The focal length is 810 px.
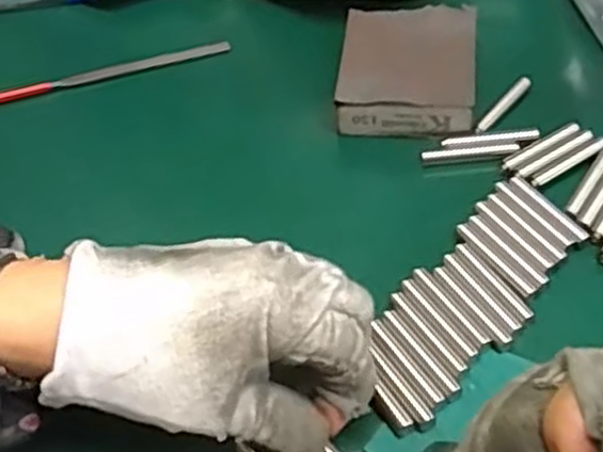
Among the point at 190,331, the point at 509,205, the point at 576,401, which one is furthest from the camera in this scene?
the point at 509,205

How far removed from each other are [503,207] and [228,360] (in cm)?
16.9

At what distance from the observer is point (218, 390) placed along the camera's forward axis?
26.6 cm

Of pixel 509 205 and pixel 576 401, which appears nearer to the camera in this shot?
pixel 576 401

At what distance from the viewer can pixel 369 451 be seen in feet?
0.990

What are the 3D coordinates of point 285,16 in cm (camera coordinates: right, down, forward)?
(-0.9, -12.9, 50.9)

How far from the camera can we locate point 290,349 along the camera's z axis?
27.2cm

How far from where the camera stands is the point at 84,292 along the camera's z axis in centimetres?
26.4

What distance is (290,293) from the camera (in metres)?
0.275

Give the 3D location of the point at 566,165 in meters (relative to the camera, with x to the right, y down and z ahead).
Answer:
(0.131, -0.030, 0.391)

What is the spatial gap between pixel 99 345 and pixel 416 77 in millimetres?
227

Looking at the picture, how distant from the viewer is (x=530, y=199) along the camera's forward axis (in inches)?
14.75

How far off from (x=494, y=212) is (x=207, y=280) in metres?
0.160

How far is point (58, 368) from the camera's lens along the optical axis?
25.8 centimetres

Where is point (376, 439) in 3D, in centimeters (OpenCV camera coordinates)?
(2.9, 8.2, 30.4)

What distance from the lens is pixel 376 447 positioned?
0.992 ft

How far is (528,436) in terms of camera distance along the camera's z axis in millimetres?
197

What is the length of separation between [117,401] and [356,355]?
8.2 cm

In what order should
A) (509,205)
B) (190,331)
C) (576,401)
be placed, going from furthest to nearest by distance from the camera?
(509,205) > (190,331) > (576,401)

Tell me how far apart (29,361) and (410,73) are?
0.240 metres

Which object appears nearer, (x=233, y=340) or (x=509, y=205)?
(x=233, y=340)

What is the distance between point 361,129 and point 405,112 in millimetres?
25
